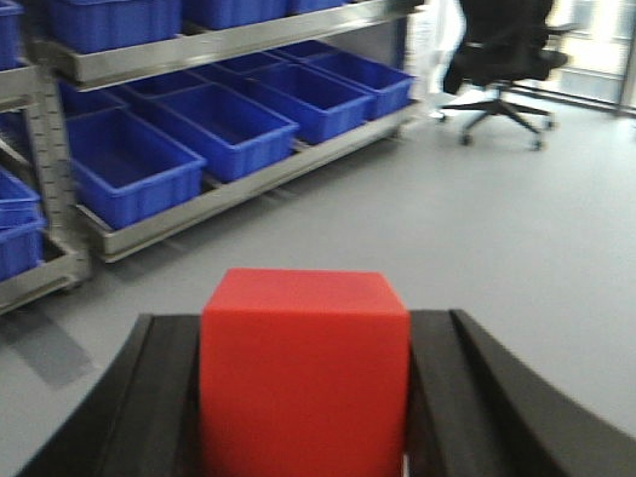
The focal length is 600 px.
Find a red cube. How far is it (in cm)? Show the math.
Pixel: (305, 349)
Edges: (200, 384), (406, 384)
Size in the image = 406 - 200 = 206 px
True size ≈ 3.2 cm
Distance = focal length × true size / size in the image = 600 × 3.2 / 206 = 9.3 cm
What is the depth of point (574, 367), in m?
1.410
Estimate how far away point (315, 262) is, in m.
2.153
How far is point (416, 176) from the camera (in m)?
2.383
